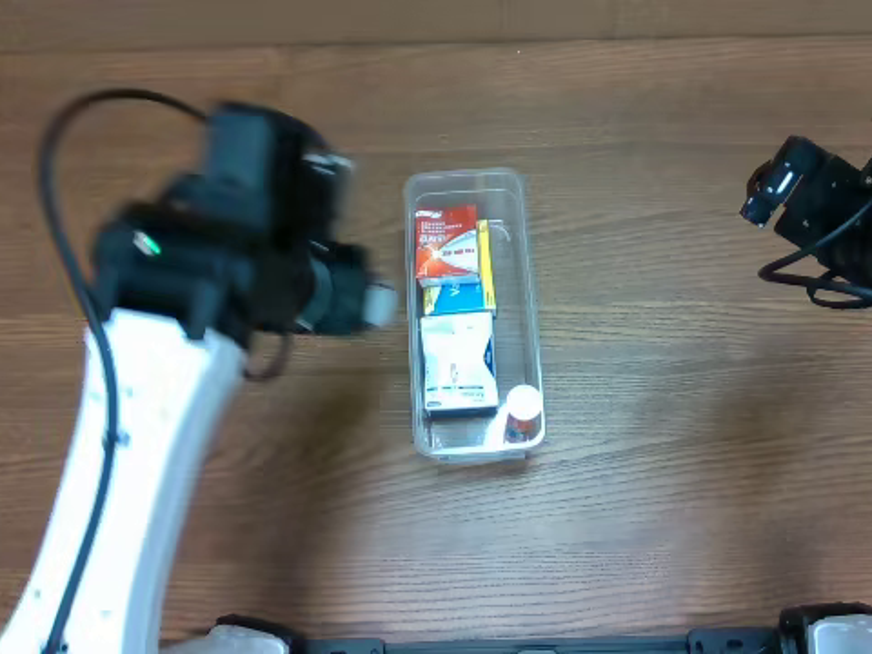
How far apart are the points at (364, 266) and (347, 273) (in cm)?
1.3
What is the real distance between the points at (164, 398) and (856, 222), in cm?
43.9
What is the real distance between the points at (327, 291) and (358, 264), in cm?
2.9
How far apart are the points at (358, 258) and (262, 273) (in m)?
0.149
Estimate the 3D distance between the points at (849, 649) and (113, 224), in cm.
58.0
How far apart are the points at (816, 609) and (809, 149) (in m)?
0.386
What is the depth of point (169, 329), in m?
0.409
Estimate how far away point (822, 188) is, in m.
0.585
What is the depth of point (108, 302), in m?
0.412
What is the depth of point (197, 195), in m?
0.477
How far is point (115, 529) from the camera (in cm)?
39.0
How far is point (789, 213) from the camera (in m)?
0.590
